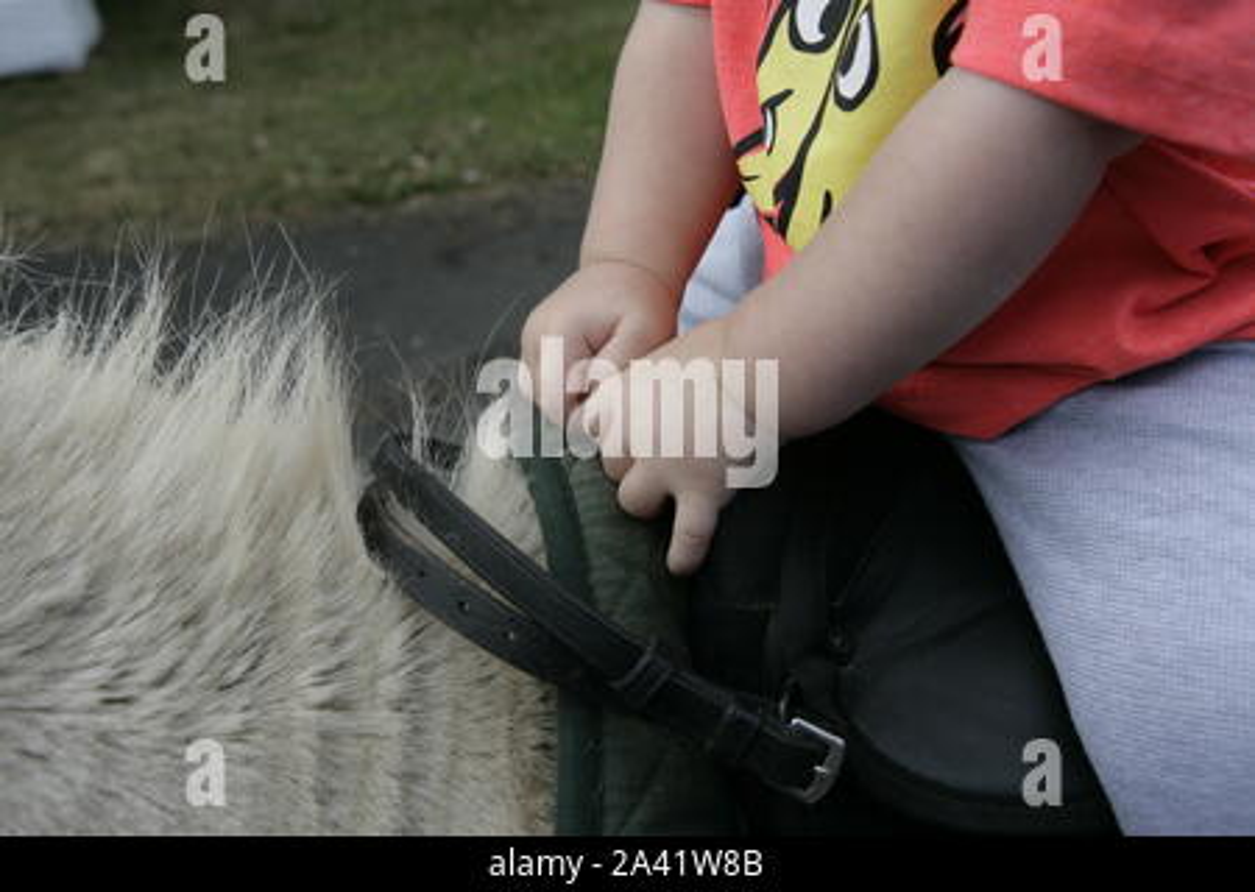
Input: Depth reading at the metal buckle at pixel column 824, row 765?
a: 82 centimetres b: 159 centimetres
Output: a
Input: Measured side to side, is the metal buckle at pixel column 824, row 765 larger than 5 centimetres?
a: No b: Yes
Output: a
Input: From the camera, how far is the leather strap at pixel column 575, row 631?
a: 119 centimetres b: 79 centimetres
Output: b
